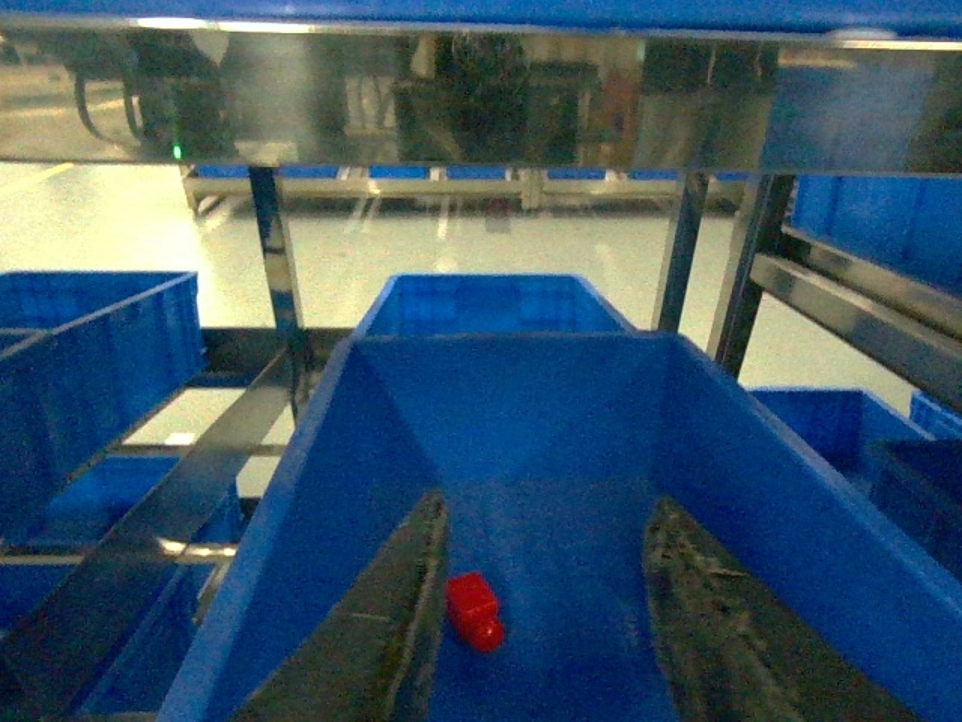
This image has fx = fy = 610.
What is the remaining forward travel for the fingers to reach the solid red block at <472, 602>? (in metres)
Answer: It's 0.232 m.
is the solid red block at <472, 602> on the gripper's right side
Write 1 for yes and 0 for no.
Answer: 0
